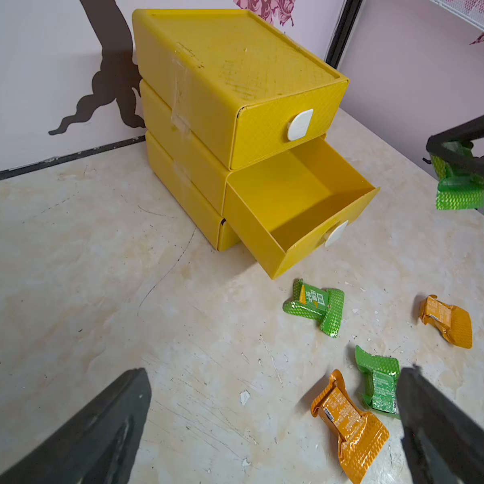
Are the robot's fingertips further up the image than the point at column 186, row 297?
No
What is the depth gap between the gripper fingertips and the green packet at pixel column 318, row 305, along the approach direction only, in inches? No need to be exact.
9 in
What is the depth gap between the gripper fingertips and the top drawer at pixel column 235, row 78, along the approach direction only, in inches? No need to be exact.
10 in
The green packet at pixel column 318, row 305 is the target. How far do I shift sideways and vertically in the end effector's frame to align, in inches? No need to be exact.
3 in right, 7 in down
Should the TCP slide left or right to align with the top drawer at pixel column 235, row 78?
Left
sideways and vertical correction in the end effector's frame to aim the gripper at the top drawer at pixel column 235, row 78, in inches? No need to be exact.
1 in left, 4 in up
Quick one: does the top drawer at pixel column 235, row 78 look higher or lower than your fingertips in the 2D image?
Higher
